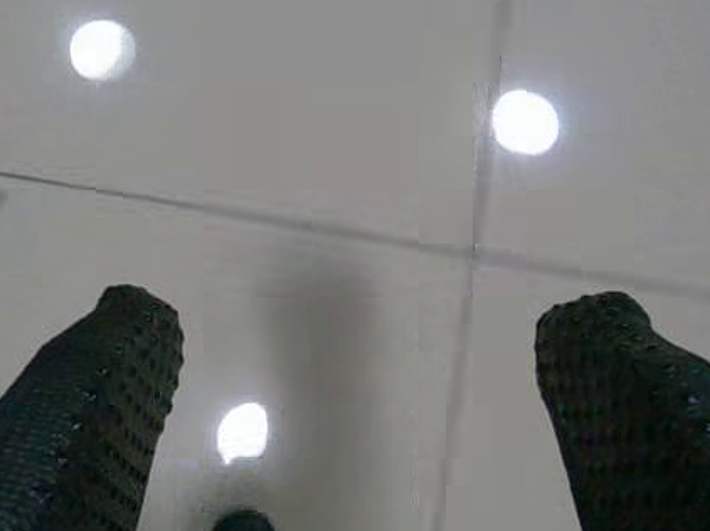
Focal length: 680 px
Say how far the spot at column 340, row 259 is from the spot at column 105, row 348. Answer in centimeters. Just the number.
Answer: 61.5
Say how far the spot at column 4, row 231 is from the spot at column 569, row 313. Answer in centimeters. Just the number.
Answer: 69.9
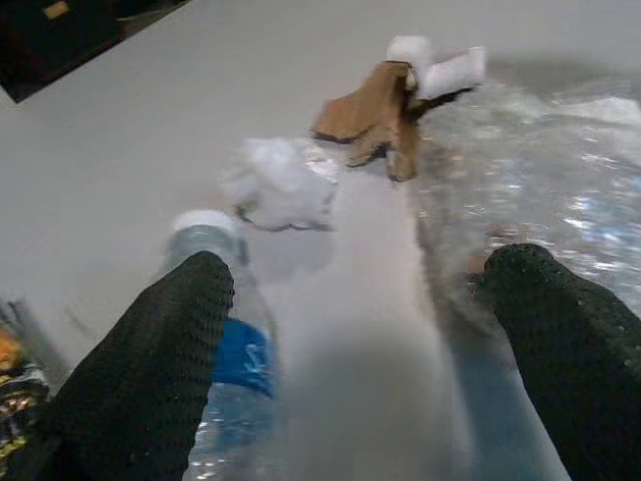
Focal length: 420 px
Say how far the spot at column 614, row 219 is from the spot at column 546, row 304. Answer in centimeters. Just the number.
Answer: 5.6
Say how far the spot at column 376, row 358 is from the spot at column 204, row 399. Answer in centimeters. Just the number.
Answer: 9.0
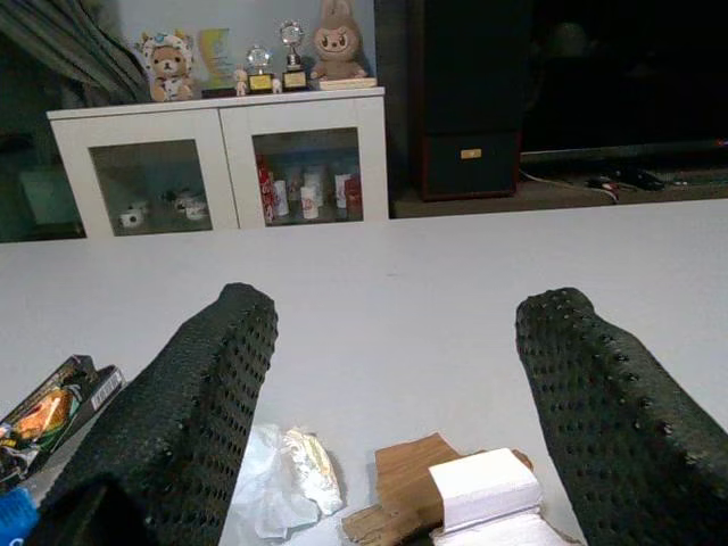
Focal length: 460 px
Say how far the spot at column 267, row 181 is from the spot at column 249, row 64. Answer in centimeters. Just the number.
Answer: 36.3
Say how far the spot at column 27, row 526 is from the spot at column 138, row 54. Answer in centimeters. Just the number.
Answer: 137.3
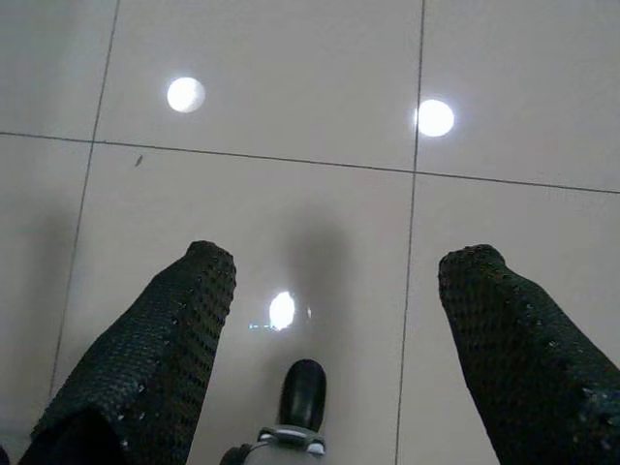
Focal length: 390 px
Say how far the spot at column 301, row 191 is from the spot at column 272, row 266. Answer in centimeters. Just the number.
Answer: 14.1
Say how far the spot at column 85, row 278 is from the spot at column 403, row 63. Answer in centimeters. Just the number.
Answer: 68.8
